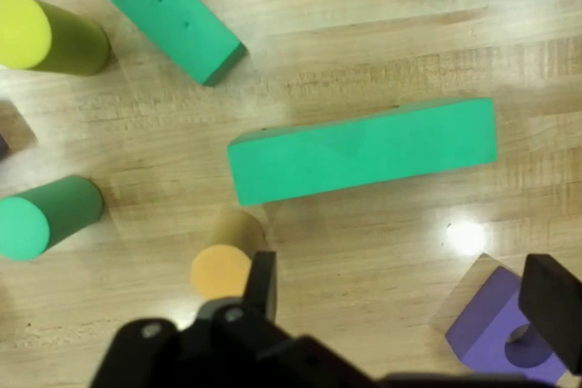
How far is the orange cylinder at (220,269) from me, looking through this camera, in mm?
263
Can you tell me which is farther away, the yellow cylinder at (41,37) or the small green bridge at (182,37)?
small green bridge
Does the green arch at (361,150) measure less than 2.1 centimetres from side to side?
no
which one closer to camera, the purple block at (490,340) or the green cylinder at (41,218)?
green cylinder
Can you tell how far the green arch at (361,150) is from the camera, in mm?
253
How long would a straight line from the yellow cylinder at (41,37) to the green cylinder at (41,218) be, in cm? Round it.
10
